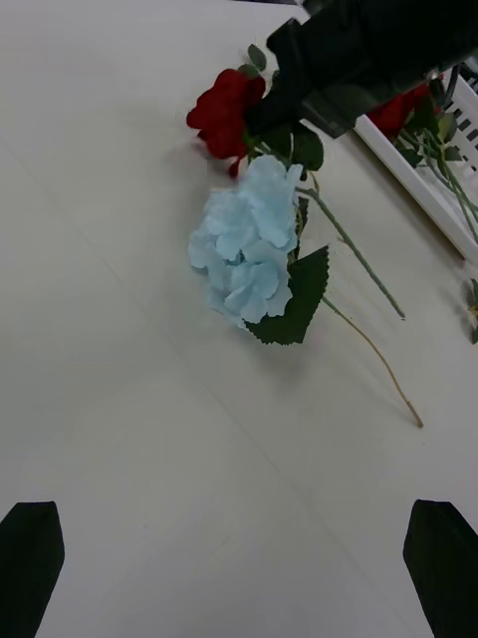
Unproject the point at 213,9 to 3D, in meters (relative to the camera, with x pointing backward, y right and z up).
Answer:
(-0.579, -0.035, 0.465)

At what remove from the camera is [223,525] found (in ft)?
0.869

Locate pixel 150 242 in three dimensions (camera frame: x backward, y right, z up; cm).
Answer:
(-33.7, -7.4, 6.6)

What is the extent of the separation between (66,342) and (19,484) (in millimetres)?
91

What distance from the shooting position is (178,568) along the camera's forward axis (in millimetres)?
240

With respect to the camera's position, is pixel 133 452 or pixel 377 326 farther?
pixel 377 326

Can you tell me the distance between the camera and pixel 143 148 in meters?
0.382

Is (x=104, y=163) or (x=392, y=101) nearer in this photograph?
(x=104, y=163)

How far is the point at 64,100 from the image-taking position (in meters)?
0.358

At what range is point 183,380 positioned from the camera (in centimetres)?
29.7

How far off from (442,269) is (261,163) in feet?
1.324

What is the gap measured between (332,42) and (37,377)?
314mm

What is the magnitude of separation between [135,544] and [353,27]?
14.81 inches

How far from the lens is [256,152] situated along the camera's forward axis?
0.373 metres

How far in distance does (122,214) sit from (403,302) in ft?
1.161

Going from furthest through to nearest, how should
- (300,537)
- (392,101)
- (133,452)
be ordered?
(392,101) > (300,537) > (133,452)

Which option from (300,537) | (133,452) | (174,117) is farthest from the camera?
(174,117)

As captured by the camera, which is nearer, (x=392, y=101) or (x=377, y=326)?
(x=377, y=326)

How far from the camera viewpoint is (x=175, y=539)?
247 mm

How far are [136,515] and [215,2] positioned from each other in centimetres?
70.3

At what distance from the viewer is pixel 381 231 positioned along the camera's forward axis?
0.543 m

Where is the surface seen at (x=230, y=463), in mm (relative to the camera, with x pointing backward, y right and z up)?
(-287, -5, -106)

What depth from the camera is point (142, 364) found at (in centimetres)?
28.6
